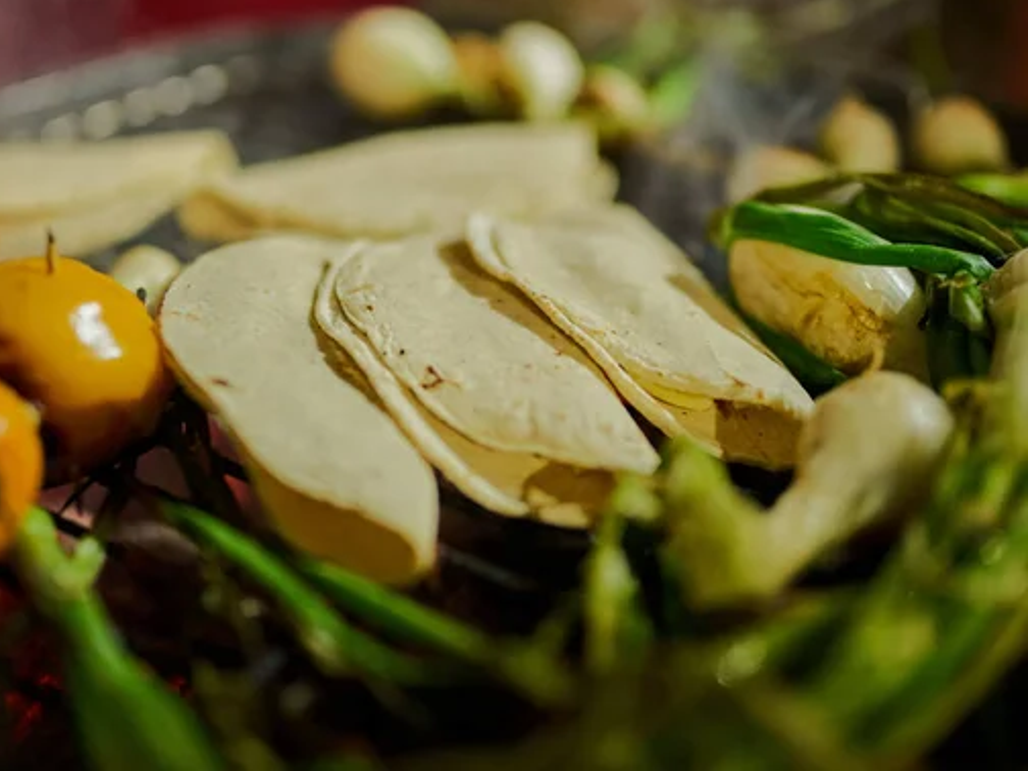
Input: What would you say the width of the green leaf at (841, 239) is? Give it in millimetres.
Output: 10
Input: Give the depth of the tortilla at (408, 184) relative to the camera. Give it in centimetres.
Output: 59.4
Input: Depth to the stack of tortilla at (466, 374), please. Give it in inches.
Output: 15.9
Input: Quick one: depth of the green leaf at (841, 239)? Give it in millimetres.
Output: 426
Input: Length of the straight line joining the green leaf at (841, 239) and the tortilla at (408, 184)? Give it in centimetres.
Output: 19.9
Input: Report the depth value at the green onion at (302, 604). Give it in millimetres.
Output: 349
